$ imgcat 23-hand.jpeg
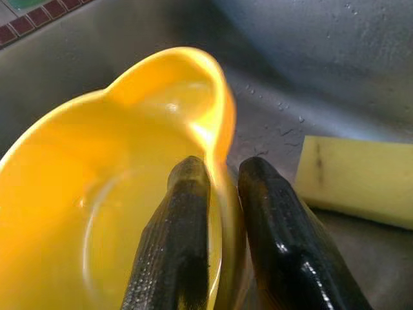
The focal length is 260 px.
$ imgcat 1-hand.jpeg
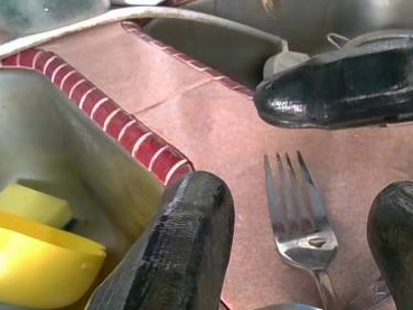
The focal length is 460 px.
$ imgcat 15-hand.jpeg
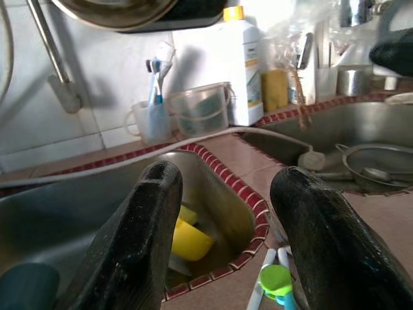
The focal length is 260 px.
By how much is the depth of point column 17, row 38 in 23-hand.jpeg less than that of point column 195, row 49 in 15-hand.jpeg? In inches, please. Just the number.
11.2

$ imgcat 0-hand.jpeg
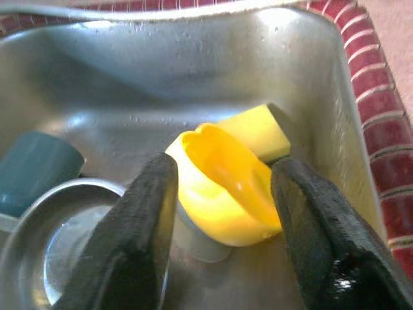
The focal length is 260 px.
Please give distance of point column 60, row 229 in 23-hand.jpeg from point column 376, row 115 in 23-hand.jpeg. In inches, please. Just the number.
9.8

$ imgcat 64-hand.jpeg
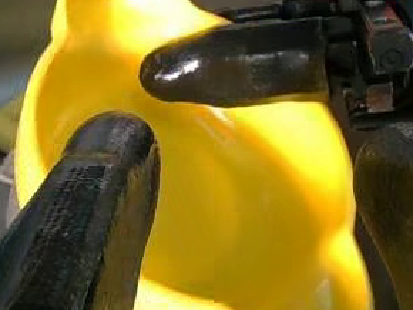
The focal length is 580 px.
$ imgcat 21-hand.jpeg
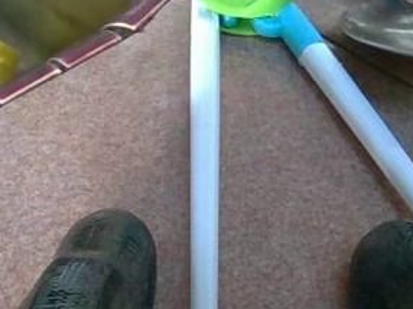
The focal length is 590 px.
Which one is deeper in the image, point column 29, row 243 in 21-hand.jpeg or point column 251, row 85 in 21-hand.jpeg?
point column 251, row 85 in 21-hand.jpeg

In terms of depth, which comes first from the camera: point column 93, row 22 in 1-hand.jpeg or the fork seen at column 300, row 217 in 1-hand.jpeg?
fork seen at column 300, row 217 in 1-hand.jpeg

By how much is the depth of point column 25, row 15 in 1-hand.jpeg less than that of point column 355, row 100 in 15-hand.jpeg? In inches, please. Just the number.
10.3

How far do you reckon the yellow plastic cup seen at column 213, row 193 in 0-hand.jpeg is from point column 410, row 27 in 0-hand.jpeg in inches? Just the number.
6.2

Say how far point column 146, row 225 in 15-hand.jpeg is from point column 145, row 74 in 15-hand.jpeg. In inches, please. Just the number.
20.5

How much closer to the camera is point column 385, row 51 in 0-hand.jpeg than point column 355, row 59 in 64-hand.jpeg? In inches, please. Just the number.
1.4

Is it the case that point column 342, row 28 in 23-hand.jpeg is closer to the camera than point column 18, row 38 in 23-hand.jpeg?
yes

